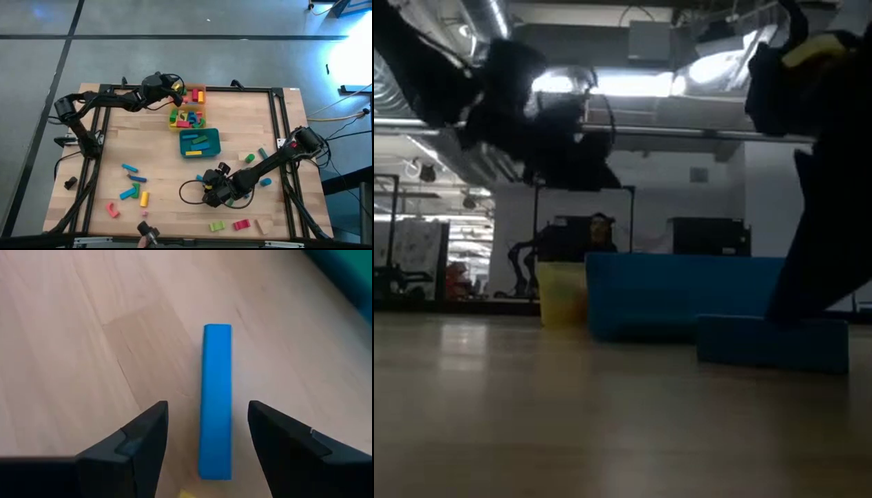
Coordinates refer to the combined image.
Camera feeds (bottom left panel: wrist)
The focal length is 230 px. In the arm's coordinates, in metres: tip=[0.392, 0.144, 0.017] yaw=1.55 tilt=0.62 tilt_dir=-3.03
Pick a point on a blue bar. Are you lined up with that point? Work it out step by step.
Blue bar: pixel (216, 408)
Where the gripper would land if lowered vertically: (212, 412)
Error right in the picture ≈ 0.003 m
Error up in the picture ≈ 0.002 m
Picture right, in the arm's axes = (cos(yaw), sin(yaw)) = (cos(1.55), sin(1.55)) = (0.021, 1.000)
Picture up, in the arm's axes = (-sin(yaw), cos(yaw)) = (-1.000, 0.021)
Move = error right * picture right + error up * picture up = 0.003 * (0.021, 1.000) + 0.002 * (-1.000, 0.021) = (-0.002, 0.003) m
New position = tip + move = (0.392, 0.144) + (-0.002, 0.003) = (0.390, 0.147) m
Length of the move = sqrt((-0.002)^2 + 0.003^2) = 0.004 m
Lined up (within 0.02 m)? 0.004 < 0.02, so yes
